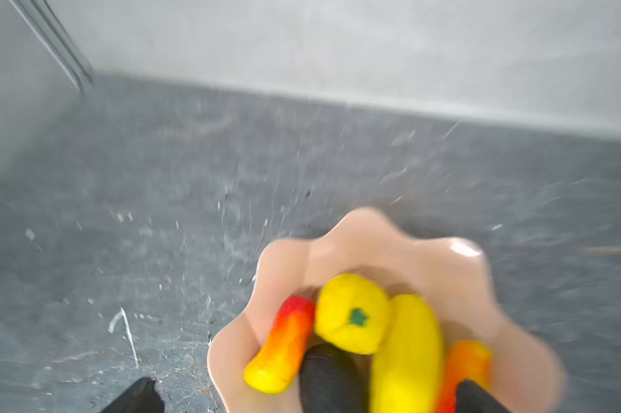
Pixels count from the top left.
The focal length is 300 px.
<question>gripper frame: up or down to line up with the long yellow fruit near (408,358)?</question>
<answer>Move down.</answer>
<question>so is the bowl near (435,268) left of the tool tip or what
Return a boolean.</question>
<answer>False</answer>
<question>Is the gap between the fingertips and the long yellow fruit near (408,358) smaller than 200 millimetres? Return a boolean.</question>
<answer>True</answer>
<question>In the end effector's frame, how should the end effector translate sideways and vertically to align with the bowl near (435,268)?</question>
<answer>It's 117 millimetres to the right and 81 millimetres down.</answer>
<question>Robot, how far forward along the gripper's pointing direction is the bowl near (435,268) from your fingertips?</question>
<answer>I'd say 172 millimetres.</answer>
